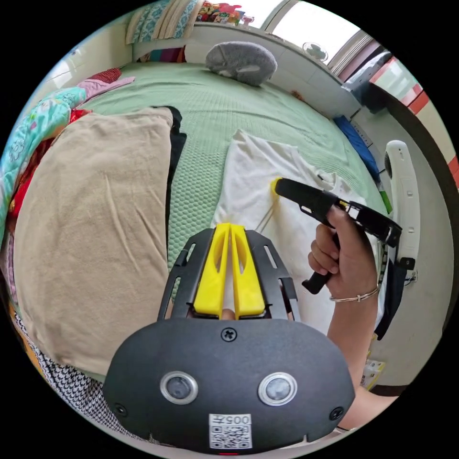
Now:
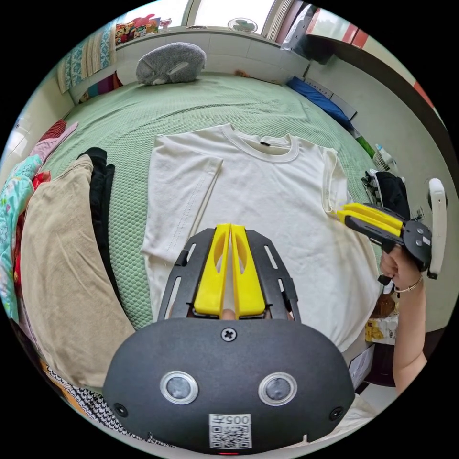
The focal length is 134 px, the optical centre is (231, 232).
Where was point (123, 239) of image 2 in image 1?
[184, 216]
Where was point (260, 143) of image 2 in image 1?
[317, 175]
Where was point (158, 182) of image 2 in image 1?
[235, 175]
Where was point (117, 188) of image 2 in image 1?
[187, 161]
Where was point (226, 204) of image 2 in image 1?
[286, 219]
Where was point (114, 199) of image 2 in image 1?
[181, 170]
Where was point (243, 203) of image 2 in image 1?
[298, 222]
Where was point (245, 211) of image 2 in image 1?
[298, 229]
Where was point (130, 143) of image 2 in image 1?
[203, 122]
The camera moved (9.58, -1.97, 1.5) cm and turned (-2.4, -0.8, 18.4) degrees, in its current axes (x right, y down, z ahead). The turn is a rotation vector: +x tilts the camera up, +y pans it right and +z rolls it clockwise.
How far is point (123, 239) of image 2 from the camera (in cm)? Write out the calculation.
In image 1: (184, 216)
Lens distortion: too large to triangulate
Estimated depth ~ 16.4 cm
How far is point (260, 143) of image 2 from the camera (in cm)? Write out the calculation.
In image 1: (317, 175)
Lens distortion: too large to triangulate
Estimated depth ~ 25.4 cm
